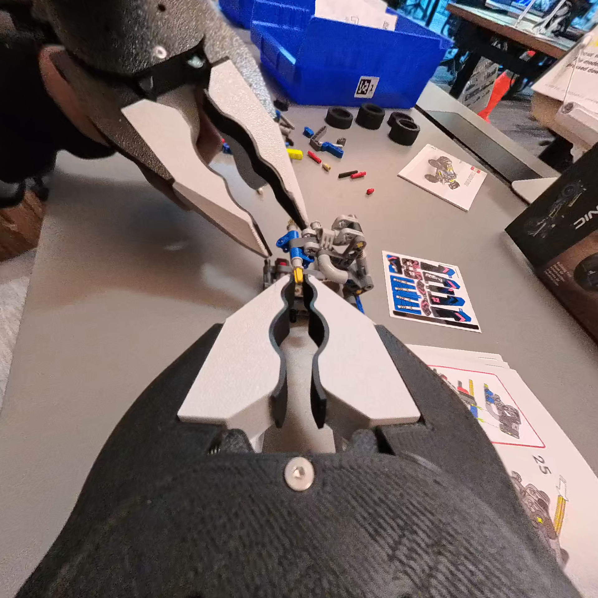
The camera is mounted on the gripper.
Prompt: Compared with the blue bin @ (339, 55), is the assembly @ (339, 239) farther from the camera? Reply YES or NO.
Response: NO

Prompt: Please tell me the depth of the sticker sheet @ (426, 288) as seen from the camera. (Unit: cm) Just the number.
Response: 24.0

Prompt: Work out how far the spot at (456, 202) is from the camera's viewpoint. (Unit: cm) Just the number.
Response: 33.5

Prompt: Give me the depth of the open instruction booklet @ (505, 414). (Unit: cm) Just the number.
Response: 16.7

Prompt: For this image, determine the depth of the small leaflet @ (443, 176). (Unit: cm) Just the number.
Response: 37.0

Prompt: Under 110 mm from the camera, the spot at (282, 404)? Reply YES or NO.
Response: YES

